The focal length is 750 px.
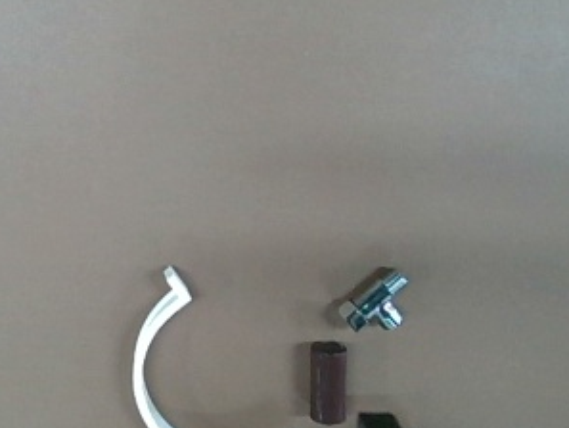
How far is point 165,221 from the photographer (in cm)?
59.3

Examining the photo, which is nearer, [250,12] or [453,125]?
[250,12]

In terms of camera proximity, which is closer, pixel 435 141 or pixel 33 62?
pixel 33 62

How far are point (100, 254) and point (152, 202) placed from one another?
6.0 centimetres

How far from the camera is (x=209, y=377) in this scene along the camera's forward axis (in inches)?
24.52

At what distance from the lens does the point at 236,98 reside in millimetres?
585

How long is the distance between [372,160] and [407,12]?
0.120m

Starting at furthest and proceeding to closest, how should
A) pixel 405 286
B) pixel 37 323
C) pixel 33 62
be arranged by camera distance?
pixel 405 286
pixel 37 323
pixel 33 62

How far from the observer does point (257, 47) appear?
22.87 inches

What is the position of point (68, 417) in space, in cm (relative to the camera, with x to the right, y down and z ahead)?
(-18.0, 16.9, 60.9)

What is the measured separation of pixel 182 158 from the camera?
0.587m

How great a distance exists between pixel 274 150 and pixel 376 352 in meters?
0.191

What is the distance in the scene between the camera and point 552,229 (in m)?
0.649

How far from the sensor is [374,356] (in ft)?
2.110

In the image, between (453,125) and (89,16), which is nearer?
(89,16)

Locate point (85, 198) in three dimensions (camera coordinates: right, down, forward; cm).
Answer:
(-15.9, -1.2, 57.9)

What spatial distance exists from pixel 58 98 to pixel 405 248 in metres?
0.306

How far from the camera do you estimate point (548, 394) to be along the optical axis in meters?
0.675

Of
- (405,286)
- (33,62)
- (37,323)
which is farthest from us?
(405,286)

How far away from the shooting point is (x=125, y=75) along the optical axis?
568 millimetres

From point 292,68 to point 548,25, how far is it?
209 millimetres

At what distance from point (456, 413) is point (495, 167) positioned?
0.211 metres

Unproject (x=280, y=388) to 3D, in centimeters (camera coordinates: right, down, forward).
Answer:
(-0.5, 14.5, 63.5)
